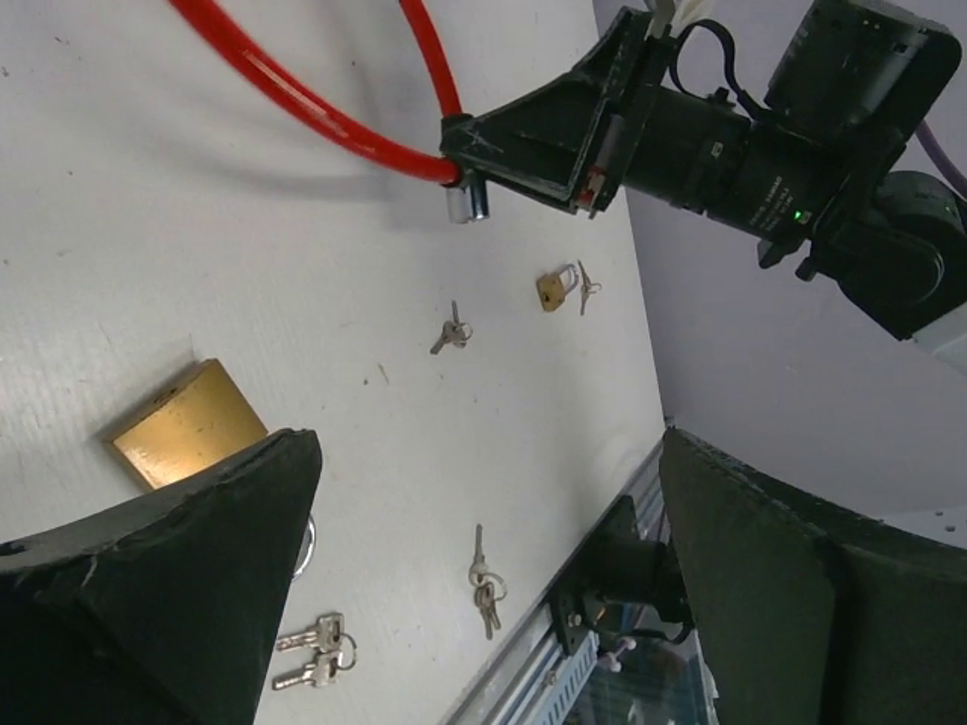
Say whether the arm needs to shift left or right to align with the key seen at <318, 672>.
left
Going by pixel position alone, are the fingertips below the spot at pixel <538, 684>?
no
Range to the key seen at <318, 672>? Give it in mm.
311 mm
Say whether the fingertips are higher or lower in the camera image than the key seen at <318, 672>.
higher
